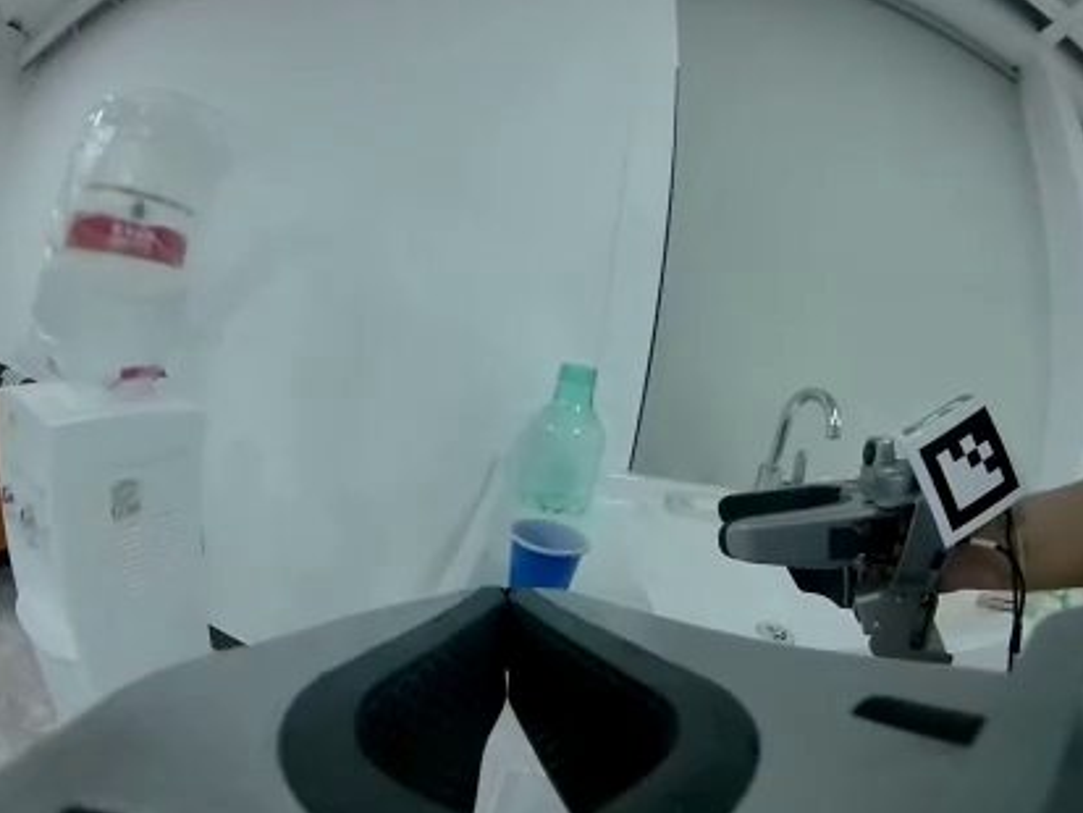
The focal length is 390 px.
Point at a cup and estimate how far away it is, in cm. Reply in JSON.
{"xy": [546, 559], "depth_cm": 31.8}
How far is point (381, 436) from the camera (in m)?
0.831
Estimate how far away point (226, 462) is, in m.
0.911
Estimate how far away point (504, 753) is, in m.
0.285
